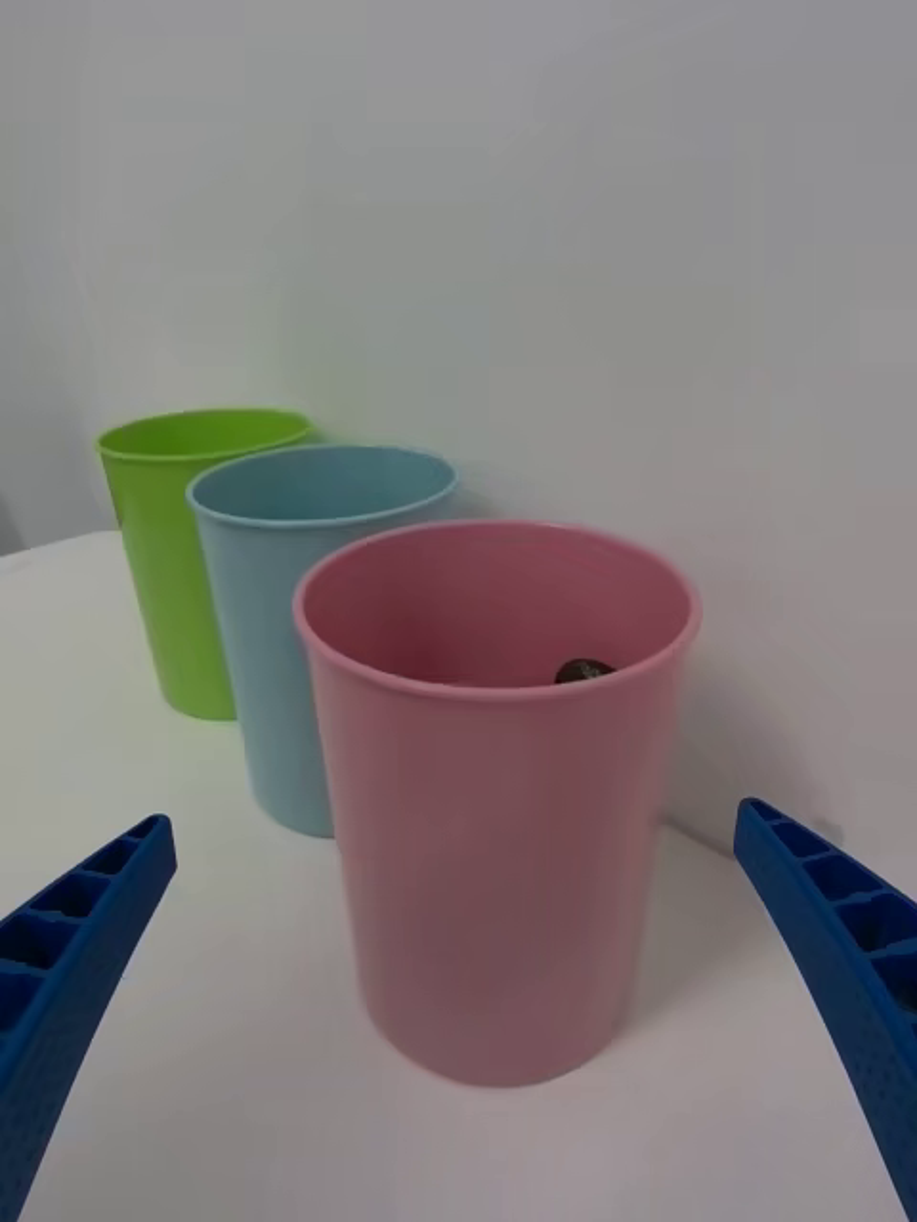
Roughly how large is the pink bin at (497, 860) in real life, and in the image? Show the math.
Actual span ≈ 26.4 cm
Opposite edges: (496, 522), (496, 1083)
Apparent span = 1083 - 522 = 561 px
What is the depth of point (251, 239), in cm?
60.5
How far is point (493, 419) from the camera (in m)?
0.488
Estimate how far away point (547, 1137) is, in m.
0.324
